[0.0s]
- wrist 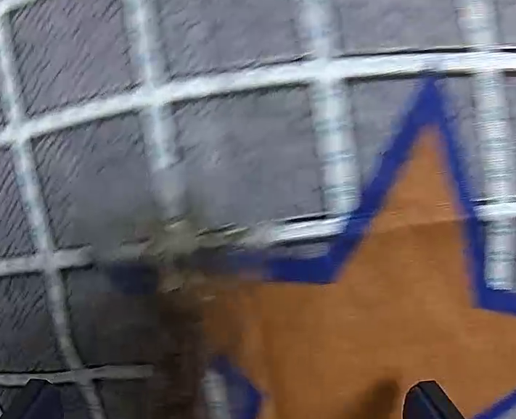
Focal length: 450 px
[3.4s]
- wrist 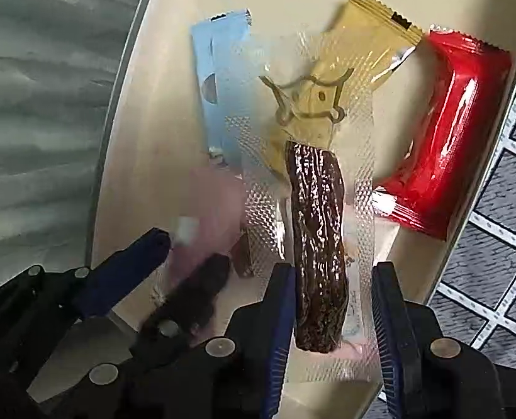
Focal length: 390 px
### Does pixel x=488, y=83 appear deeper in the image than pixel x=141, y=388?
yes

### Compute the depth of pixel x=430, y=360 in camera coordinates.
3 inches

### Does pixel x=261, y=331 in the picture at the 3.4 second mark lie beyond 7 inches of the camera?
no

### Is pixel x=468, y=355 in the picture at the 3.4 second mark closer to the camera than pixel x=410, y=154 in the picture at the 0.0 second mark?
yes

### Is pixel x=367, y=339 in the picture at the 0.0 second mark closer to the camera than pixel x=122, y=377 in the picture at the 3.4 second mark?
no

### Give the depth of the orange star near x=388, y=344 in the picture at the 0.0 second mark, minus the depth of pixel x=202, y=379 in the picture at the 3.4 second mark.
2 inches

